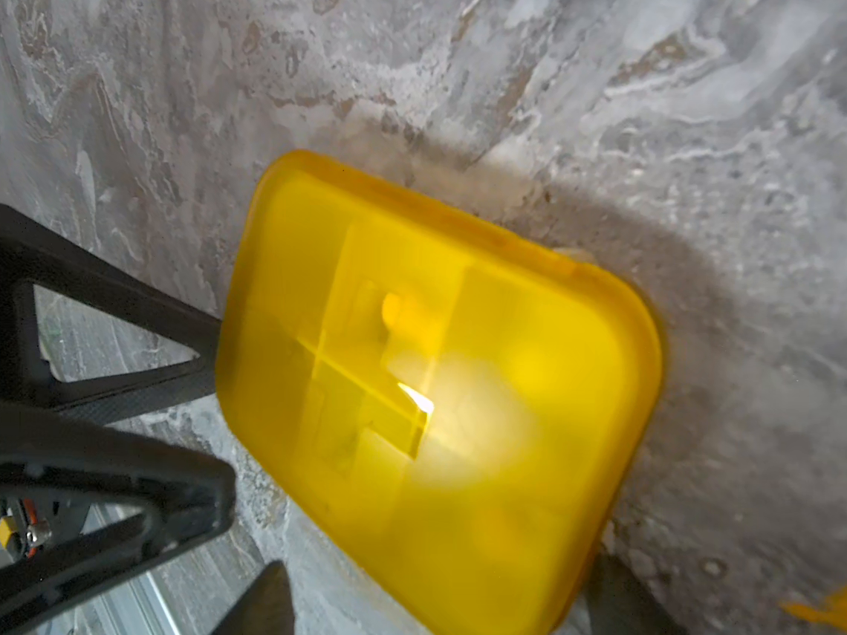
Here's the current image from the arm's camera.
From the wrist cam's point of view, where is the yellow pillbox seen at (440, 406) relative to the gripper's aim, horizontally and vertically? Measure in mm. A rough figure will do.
I'd say 2 mm to the left and 32 mm up.
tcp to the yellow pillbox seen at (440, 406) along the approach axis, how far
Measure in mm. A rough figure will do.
The yellow pillbox seen at (440, 406) is 11 mm ahead.
